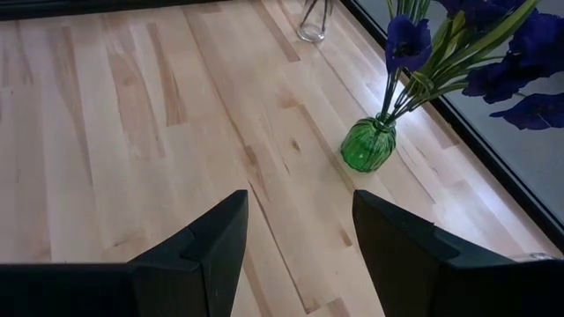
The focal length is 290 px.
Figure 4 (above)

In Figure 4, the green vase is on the right.
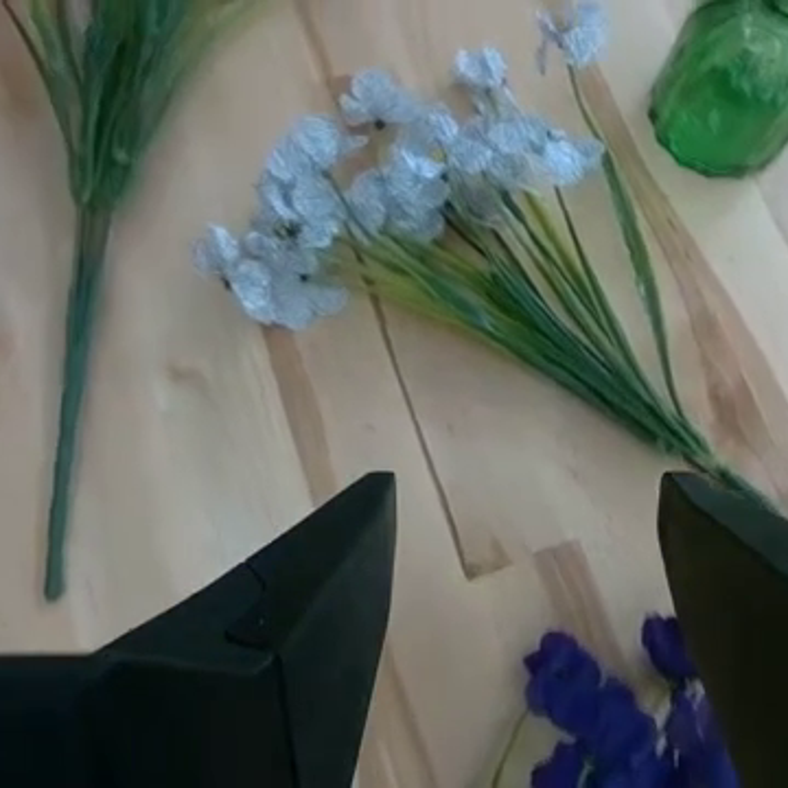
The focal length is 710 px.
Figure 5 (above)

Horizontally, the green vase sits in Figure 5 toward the right.
